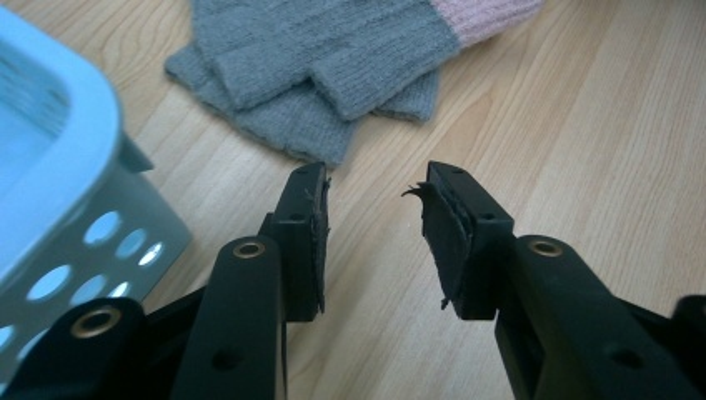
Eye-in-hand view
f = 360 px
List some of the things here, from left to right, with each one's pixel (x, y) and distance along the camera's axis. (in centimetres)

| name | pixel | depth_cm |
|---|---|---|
| blue plastic basket | [80, 222] | 7.7 |
| gray knitted glove | [248, 47] | 15.7 |
| gray knitted glove | [297, 122] | 15.5 |
| gray knitted glove | [415, 37] | 15.9 |

